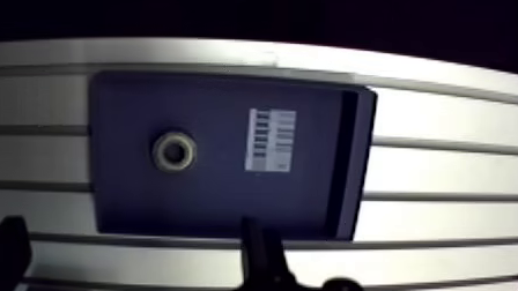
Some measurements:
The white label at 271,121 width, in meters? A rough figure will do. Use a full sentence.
The width across the white label at 271,121 works out to 0.04 m.
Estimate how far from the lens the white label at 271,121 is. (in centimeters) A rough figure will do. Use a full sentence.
The white label at 271,121 lies at roughly 34 cm from the camera.
